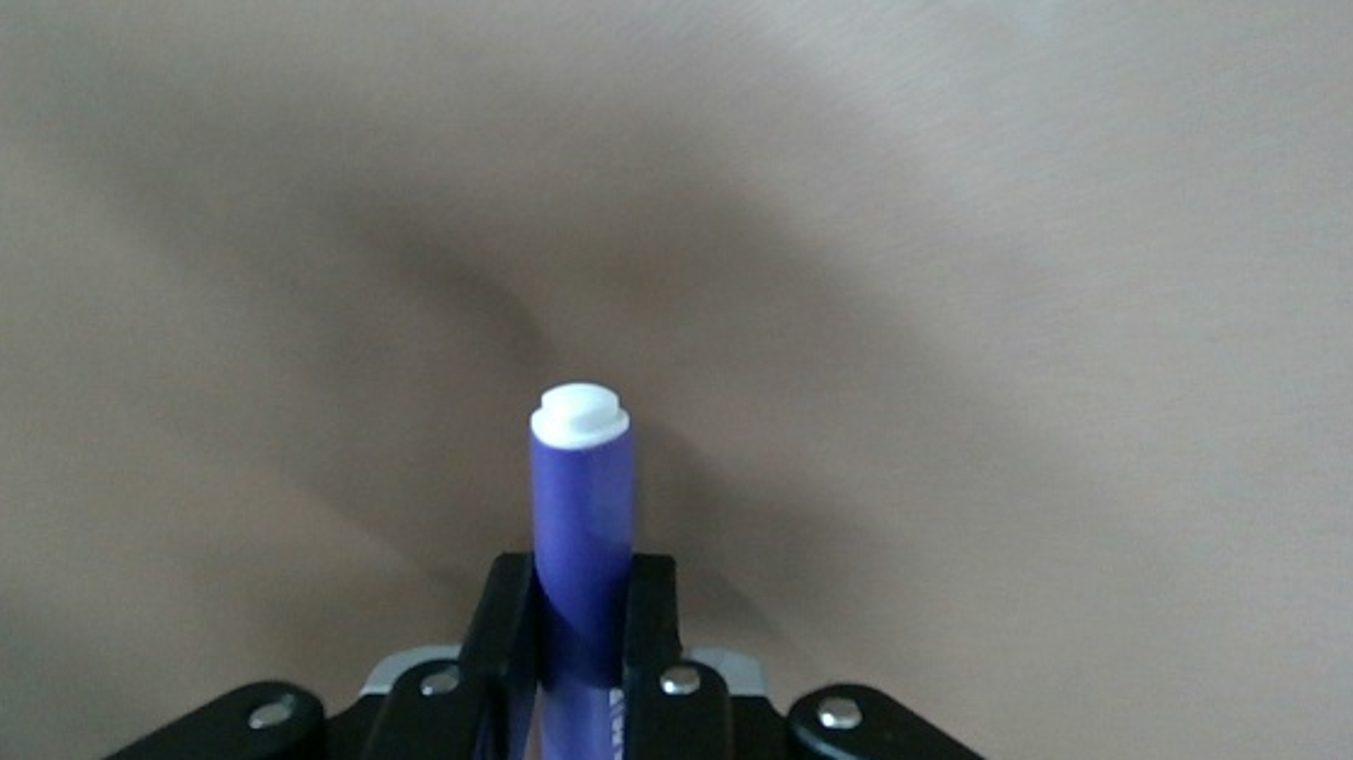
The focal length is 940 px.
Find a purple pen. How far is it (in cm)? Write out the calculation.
Location: (579, 447)
Endpoints: (545, 607), (623, 607)
Size in the image = 623 − 545 = 78 px
True size ≈ 1.2 cm
Depth = focal length × true size / size in the image = 940 × 1.2 / 78 = 14.5 cm
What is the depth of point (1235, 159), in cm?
14.5
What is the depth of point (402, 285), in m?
0.15
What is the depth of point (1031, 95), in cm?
14.4
